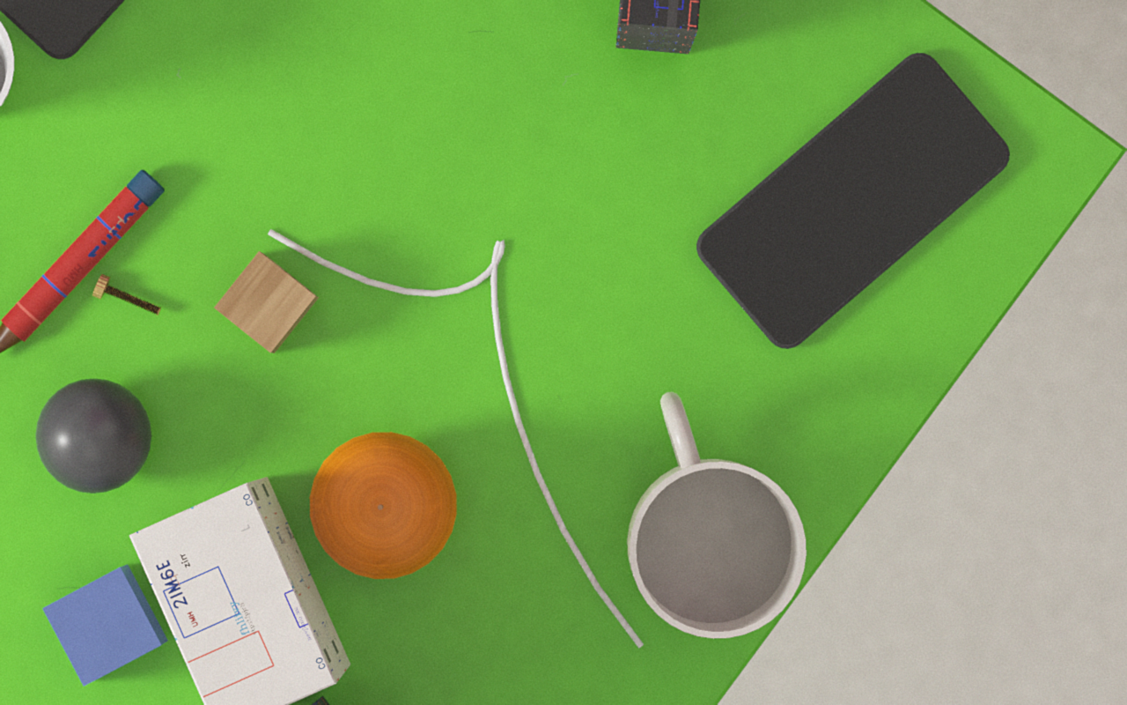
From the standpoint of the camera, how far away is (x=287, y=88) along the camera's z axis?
2.598m

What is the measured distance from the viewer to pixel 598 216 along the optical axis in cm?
259.8

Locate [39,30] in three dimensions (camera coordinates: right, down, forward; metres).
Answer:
(-0.260, -0.160, 2.590)

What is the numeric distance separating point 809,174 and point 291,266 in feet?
0.858

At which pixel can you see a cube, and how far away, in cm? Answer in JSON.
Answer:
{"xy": [266, 302], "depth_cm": 256.2}

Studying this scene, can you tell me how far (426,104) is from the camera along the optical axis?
8.525 ft

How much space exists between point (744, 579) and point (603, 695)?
3.58 inches

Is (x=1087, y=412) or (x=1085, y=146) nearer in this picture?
(x=1085, y=146)

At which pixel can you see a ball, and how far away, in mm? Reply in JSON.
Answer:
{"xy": [93, 435], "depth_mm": 2541}

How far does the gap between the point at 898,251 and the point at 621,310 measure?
0.141m

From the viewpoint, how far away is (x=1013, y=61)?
11.023ft

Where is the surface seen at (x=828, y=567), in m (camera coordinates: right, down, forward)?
(0.171, 0.138, 3.358)

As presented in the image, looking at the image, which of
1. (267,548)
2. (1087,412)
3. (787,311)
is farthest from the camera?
(1087,412)

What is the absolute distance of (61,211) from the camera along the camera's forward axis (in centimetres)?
259.8

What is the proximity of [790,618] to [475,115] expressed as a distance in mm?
834

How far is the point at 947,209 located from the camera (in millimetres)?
2590

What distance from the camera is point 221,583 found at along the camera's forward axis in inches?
95.71

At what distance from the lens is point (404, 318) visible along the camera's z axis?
2.598 meters

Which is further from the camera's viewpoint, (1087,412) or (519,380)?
(1087,412)
